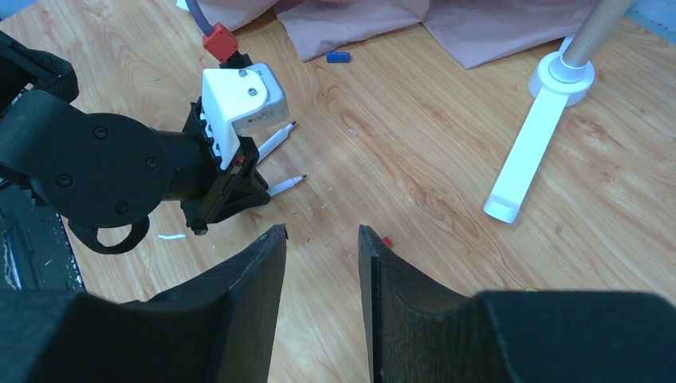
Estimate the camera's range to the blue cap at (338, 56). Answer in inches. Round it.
17 in

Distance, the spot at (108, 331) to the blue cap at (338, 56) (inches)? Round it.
18 in

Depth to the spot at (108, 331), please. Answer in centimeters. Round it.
4 cm

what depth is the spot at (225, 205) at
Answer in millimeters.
320 mm

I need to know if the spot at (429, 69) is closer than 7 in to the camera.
no

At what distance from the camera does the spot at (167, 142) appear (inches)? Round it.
10 in

